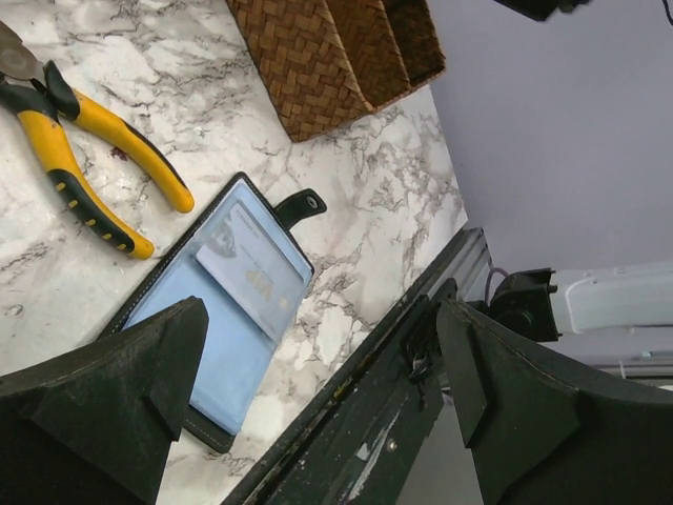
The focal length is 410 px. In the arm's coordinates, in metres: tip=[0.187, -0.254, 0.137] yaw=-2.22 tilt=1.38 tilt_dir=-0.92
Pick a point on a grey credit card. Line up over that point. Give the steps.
Grey credit card: pixel (239, 255)
Going straight down, the gripper lands at: (138, 342)
Gap right in the picture ≈ 0.052 m
Gap up in the picture ≈ 0.063 m
Picture right, in the arm's axes = (cos(yaw), sin(yaw)) = (cos(-2.22), sin(-2.22)) = (-0.605, -0.797)
Picture up, in the arm's axes = (-sin(yaw), cos(yaw)) = (0.797, -0.605)
Move = gap right × picture right + gap up × picture up = 0.052 × (-0.605, -0.797) + 0.063 × (0.797, -0.605) = (0.019, -0.080) m
Target = tip + move = (0.187, -0.254) + (0.019, -0.080) = (0.206, -0.334) m
Length of the move = √(0.019² + (-0.080)²) = 0.082 m
Lined up already (within 0.02 m)? 0.082 ≥ 0.02, so no
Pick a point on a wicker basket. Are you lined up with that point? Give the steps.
Wicker basket: pixel (334, 60)
Going straight down, the gripper lands at: (138, 342)
Gap right in the picture ≈ 0.069 m
Gap up in the picture ≈ 0.207 m
Picture right, in the arm's axes = (cos(yaw), sin(yaw)) = (cos(-2.22), sin(-2.22)) = (-0.605, -0.797)
Picture up, in the arm's axes = (-sin(yaw), cos(yaw)) = (0.797, -0.605)
Move = gap right × picture right + gap up × picture up = 0.069 × (-0.605, -0.797) + 0.207 × (0.797, -0.605) = (0.123, -0.180) m
Target = tip + move = (0.187, -0.254) + (0.123, -0.180) = (0.310, -0.434) m
Length of the move = √(0.123² + (-0.180)²) = 0.218 m
Lined up (within 0.02 m)? 0.218 ≥ 0.02, so no
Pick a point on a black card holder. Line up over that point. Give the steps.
Black card holder: pixel (305, 204)
Going straight down, the gripper lands at: (138, 342)
Gap right in the picture ≈ 0.095 m
Gap up in the picture ≈ 0.113 m
Picture right, in the arm's axes = (cos(yaw), sin(yaw)) = (cos(-2.22), sin(-2.22)) = (-0.605, -0.797)
Picture up, in the arm's axes = (-sin(yaw), cos(yaw)) = (0.797, -0.605)
Move = gap right × picture right + gap up × picture up = 0.095 × (-0.605, -0.797) + 0.113 × (0.797, -0.605) = (0.033, -0.144) m
Target = tip + move = (0.187, -0.254) + (0.033, -0.144) = (0.220, -0.398) m
Length of the move = √(0.033² + (-0.144)²) = 0.148 m
Lined up already (within 0.02 m)? 0.148 ≥ 0.02, so no
